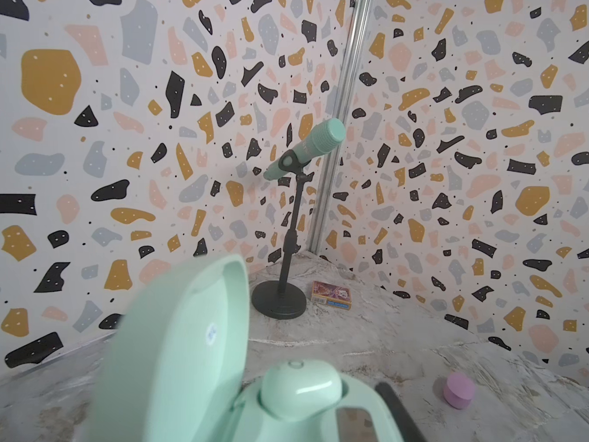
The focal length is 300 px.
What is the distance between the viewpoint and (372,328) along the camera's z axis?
588mm

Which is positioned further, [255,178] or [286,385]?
[255,178]

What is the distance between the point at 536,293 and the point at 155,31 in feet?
2.799

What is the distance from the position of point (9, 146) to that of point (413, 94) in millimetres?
750

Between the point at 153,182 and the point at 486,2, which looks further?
the point at 486,2

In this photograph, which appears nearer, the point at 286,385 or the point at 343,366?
the point at 286,385

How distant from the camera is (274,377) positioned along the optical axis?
0.253 feet

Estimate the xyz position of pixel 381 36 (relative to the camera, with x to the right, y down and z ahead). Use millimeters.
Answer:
(220, -429, 747)

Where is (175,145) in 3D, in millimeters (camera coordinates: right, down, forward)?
(-186, -109, 481)

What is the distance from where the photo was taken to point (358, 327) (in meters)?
0.584

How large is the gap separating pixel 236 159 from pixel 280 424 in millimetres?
558

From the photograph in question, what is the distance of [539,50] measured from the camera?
58.9cm

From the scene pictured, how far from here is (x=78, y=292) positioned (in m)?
0.432

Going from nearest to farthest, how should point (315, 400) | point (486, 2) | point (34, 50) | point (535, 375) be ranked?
point (315, 400) < point (34, 50) < point (535, 375) < point (486, 2)

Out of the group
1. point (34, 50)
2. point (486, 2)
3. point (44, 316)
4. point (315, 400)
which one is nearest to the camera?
point (315, 400)

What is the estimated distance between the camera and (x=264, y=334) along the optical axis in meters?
0.519

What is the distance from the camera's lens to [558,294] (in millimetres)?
607

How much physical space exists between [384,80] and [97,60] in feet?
2.061

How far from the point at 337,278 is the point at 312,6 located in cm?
57.7

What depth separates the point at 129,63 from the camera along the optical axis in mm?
397

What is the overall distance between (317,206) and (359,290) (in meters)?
0.279

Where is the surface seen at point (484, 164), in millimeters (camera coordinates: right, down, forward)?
(441, -120, 663)

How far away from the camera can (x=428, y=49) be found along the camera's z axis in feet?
2.290
